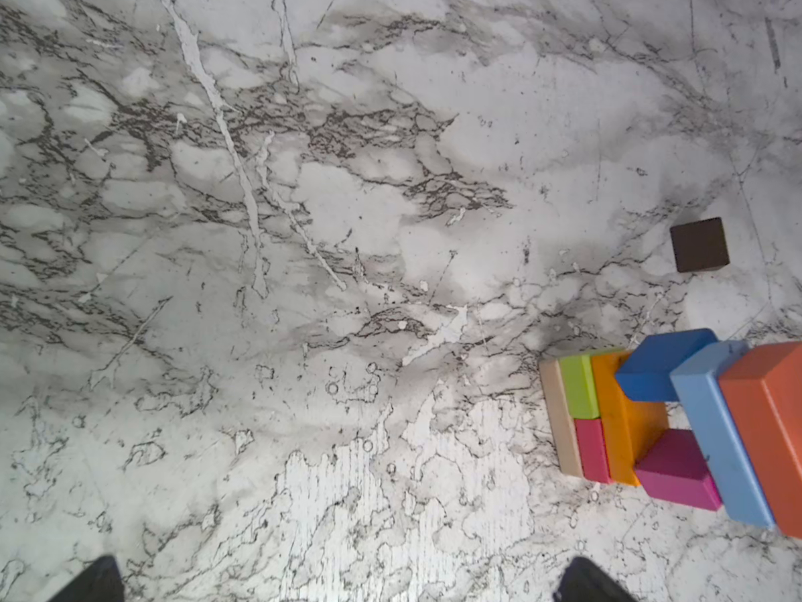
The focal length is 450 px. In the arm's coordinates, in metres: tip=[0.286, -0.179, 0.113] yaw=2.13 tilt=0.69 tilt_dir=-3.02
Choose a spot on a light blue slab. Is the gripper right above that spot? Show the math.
Light blue slab: at (693, 378)
Going straight down, the gripper lands at: (253, 490)
Gap right in the image: about 0.152 m
Gap up in the image: about 0.043 m
Image right, in the arm's axes = (cos(yaw), sin(yaw)) = (cos(2.13), sin(2.13)) = (-0.531, 0.848)
Image up, in the arm's axes = (-sin(yaw), cos(yaw)) = (-0.848, -0.531)
Move = gap right * image right + gap up * image up = 0.152 * (-0.531, 0.848) + 0.043 * (-0.848, -0.531) = (-0.117, 0.106) m
Target = tip + move = (0.286, -0.179) + (-0.117, 0.106) = (0.169, -0.073) m
Distance to move = sqrt((-0.117)^2 + 0.106^2) = 0.158 m
Lined up (within 0.02 m)? 0.158 >= 0.02, so no
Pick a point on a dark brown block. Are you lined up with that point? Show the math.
Dark brown block: at (698, 238)
Going straight down, the gripper lands at: (253, 490)
Gap right in the image: about 0.282 m
Gap up in the image: about 0.132 m
Image right, in the arm's axes = (cos(yaw), sin(yaw)) = (cos(2.13), sin(2.13)) = (-0.531, 0.848)
Image up, in the arm's axes = (-sin(yaw), cos(yaw)) = (-0.848, -0.531)
Move = gap right * image right + gap up * image up = 0.282 * (-0.531, 0.848) + 0.132 * (-0.848, -0.531) = (-0.262, 0.169) m
Target = tip + move = (0.286, -0.179) + (-0.262, 0.169) = (0.024, -0.010) m
Distance to move = sqrt((-0.262)^2 + 0.169^2) = 0.312 m
Lined up (within 0.02 m)? 0.312 >= 0.02, so no
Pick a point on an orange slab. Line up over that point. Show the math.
Orange slab: at (774, 395)
Going straight down, the gripper lands at: (253, 490)
Gap right in the image: about 0.160 m
Gap up in the image: about 0.037 m
Image right, in the arm's axes = (cos(yaw), sin(yaw)) = (cos(2.13), sin(2.13)) = (-0.531, 0.848)
Image up, in the arm's axes = (-sin(yaw), cos(yaw)) = (-0.848, -0.531)
Move = gap right * image right + gap up * image up = 0.160 * (-0.531, 0.848) + 0.037 * (-0.848, -0.531) = (-0.116, 0.116) m
Target = tip + move = (0.286, -0.179) + (-0.116, 0.116) = (0.170, -0.063) m
Distance to move = sqrt((-0.116)^2 + 0.116^2) = 0.164 m
Lined up to begin with (within 0.02 m)? 0.164 >= 0.02, so no
